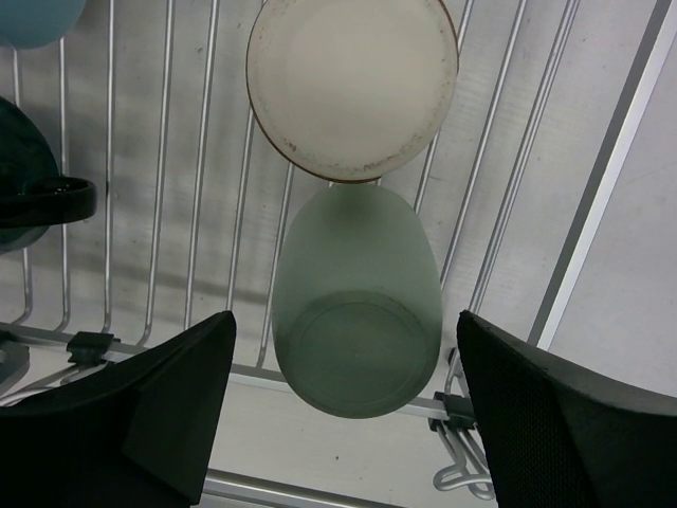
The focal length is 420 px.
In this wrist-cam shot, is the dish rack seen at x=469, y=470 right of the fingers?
Yes
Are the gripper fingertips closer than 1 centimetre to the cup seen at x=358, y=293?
No
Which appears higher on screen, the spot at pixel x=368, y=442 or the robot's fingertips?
The robot's fingertips
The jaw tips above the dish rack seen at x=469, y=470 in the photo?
Yes
